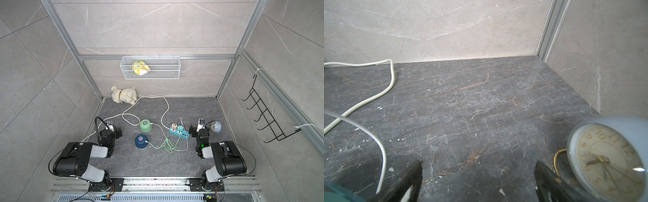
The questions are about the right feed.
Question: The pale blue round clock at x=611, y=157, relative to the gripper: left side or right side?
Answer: Right.

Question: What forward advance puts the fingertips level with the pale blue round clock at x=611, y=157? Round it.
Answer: About 2 centimeters.

